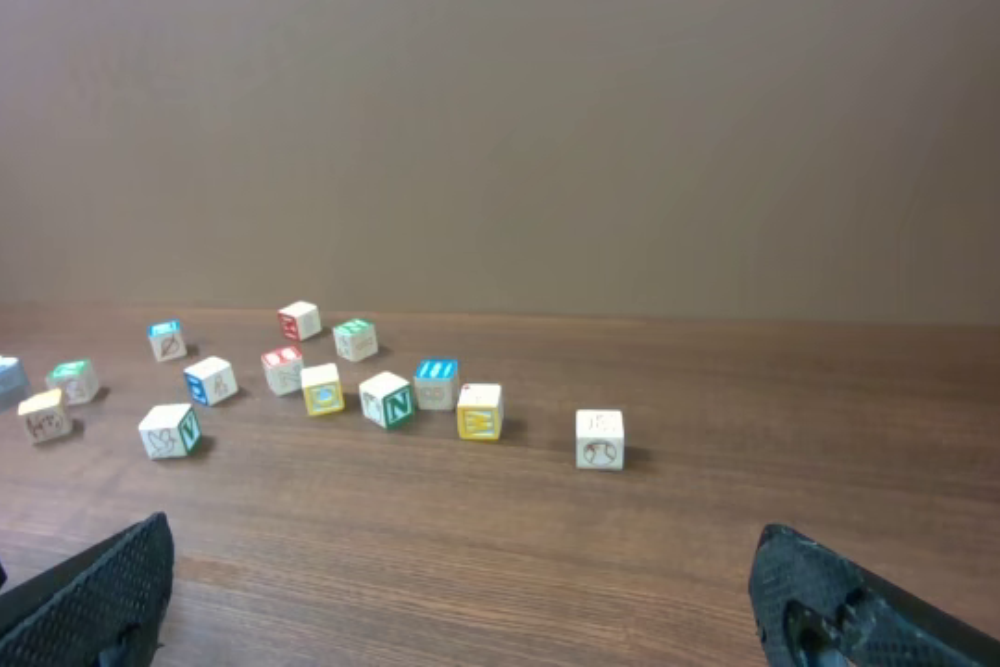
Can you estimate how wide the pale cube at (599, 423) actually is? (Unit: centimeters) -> I'd put it at 3.0 centimetres.
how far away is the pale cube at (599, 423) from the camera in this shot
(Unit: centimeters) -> Approximately 39.8 centimetres.
